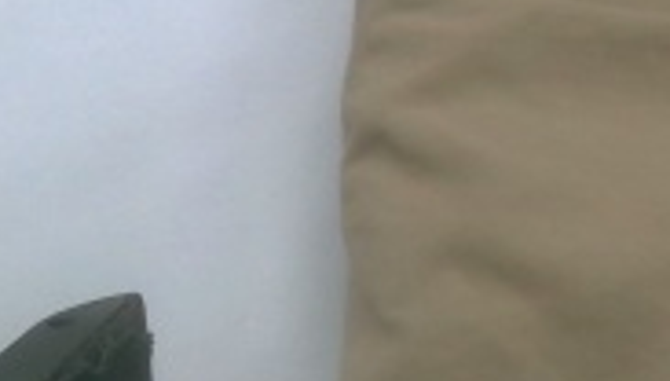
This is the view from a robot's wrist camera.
Q: depth from camera for the spot at (485, 280)
Measure in mm.
A: 150
Q: Please report the distance between the lens and the spot at (613, 93). Measure in mm.
A: 181
Q: how far is it the spot at (613, 93) to the spot at (569, 342)
Measure in mm.
A: 66
